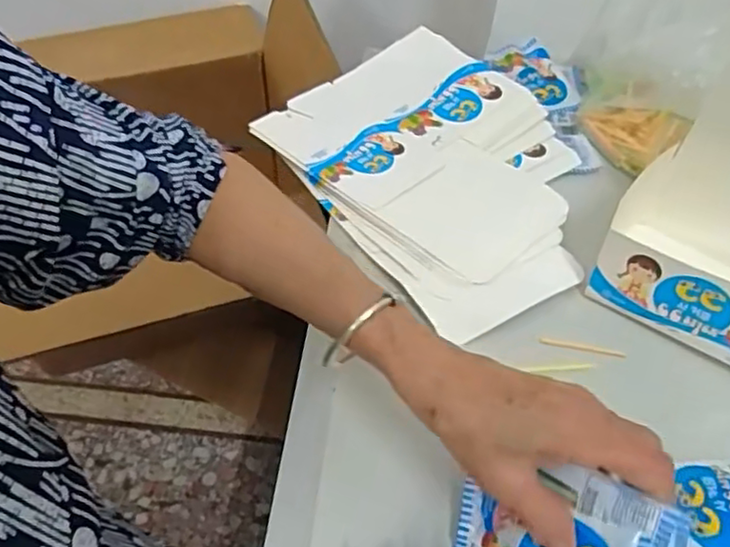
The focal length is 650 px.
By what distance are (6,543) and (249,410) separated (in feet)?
2.05

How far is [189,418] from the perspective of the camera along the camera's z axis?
3.696 ft

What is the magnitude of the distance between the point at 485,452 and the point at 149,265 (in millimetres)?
406

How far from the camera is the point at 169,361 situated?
894 mm

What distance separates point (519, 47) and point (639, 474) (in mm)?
550

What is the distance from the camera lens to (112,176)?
0.31 meters

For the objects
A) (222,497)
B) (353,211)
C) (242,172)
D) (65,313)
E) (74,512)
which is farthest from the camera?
(222,497)

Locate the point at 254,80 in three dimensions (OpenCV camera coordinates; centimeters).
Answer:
(-15.0, -26.2, 87.8)

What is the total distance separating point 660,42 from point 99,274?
526 mm

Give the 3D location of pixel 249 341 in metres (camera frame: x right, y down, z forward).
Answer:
(-0.159, 0.094, 0.888)

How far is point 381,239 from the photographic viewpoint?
0.52 metres

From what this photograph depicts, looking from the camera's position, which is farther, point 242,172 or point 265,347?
point 265,347

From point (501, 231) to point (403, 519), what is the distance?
25.2cm

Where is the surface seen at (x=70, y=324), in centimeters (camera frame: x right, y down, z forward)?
(-27.8, 4.8, 60.8)

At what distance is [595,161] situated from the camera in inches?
24.20

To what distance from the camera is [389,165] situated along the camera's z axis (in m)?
0.57

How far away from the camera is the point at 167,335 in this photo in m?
0.90

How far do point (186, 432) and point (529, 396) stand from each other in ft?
2.99

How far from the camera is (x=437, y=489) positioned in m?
0.39

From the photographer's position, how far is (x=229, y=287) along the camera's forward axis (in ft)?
2.03

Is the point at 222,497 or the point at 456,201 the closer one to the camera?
the point at 456,201

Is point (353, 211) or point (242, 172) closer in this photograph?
point (242, 172)

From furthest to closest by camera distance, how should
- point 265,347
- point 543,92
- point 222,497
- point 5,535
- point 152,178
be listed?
point 222,497 > point 265,347 > point 543,92 > point 152,178 > point 5,535
